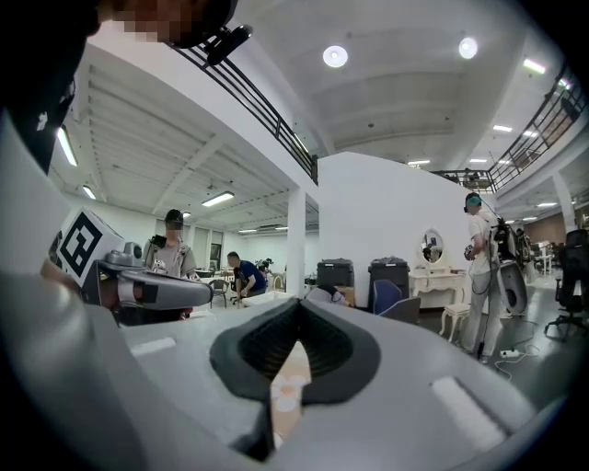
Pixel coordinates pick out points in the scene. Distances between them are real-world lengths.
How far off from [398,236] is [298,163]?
243.4cm

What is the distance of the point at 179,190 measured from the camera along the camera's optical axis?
267.9 centimetres

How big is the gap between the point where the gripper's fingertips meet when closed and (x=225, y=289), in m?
4.150

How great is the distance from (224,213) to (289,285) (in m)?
3.433

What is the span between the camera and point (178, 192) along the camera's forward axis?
276.2 centimetres

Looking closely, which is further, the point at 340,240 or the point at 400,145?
the point at 400,145

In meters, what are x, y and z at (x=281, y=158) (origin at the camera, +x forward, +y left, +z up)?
(1.959, 0.269, 1.110)

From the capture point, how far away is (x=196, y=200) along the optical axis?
3287 mm

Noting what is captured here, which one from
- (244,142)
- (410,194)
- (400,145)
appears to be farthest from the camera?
(400,145)

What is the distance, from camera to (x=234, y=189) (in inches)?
115.27

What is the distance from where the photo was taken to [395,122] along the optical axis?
12.778 feet

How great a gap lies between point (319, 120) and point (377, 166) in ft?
10.084

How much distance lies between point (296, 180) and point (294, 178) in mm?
91

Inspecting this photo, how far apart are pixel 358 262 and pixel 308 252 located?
3.255 metres

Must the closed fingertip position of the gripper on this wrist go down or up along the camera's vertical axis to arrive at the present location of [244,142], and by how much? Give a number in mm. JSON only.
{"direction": "up", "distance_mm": 1106}

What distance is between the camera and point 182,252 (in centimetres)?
113.1

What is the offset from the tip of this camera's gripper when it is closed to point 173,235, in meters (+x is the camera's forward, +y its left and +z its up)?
(0.925, 1.165, 0.008)

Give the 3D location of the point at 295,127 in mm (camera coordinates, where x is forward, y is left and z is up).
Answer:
(4622, 112, 4032)

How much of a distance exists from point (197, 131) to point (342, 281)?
9.732 feet

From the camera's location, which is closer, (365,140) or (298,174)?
(298,174)

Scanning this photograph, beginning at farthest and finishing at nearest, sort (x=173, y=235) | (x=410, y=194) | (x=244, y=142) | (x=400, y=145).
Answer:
(x=400, y=145) > (x=410, y=194) > (x=244, y=142) > (x=173, y=235)

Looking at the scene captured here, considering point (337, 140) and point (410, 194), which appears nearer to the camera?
point (410, 194)

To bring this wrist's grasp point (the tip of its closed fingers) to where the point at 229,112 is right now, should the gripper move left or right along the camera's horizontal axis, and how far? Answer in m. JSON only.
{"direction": "left", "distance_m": 0.758}

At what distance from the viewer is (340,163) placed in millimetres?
3089

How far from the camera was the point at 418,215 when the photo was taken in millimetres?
2159

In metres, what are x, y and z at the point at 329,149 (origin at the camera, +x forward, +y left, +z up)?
(4.863, -1.179, 3.189)

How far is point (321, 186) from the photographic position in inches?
127.03
